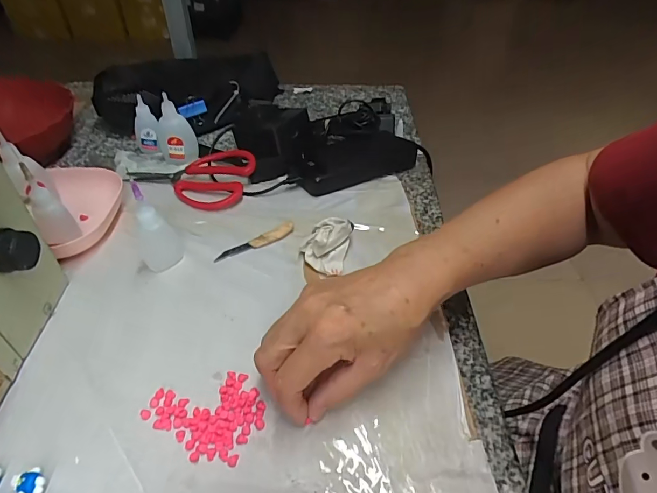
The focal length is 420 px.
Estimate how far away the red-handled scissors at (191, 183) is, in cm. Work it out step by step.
Edge pixels: (131, 184), (254, 156)
Real span across the line of sight ≈ 15.0 cm
Apparent span = sqrt((254 - 131)^2 + (184 - 156)^2) = 126 px
Distance from the camera = focal length * real span / apparent span = 420 * 15.0 / 126 = 50.0 cm
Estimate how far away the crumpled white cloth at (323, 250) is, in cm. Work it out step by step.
Edge pixels: (335, 217), (320, 274)
Real span across the line of sight ≈ 5.5 cm
Apparent span = sqrt((335 - 320)^2 + (274 - 217)^2) = 59 px
Distance from the camera = focal length * real span / apparent span = 420 * 5.5 / 59 = 39.2 cm
